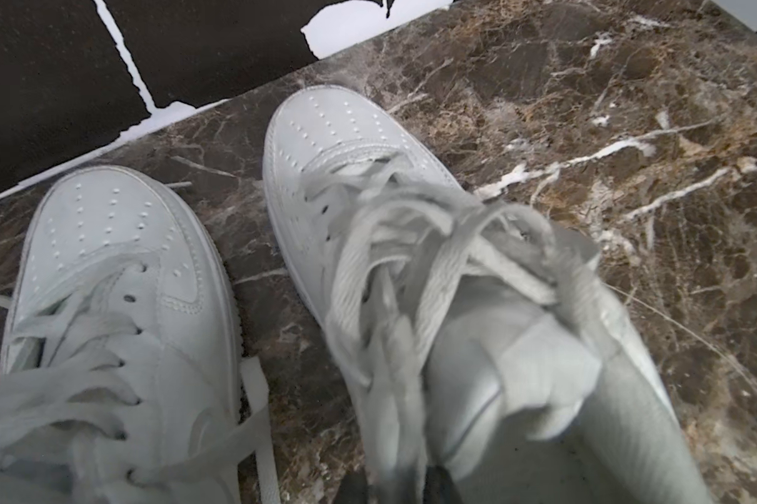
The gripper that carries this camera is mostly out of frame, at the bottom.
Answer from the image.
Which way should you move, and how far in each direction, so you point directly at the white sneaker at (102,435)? You'd go 70 mm to the left and 4 mm up.
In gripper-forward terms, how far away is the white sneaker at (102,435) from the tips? Close to 10 mm.
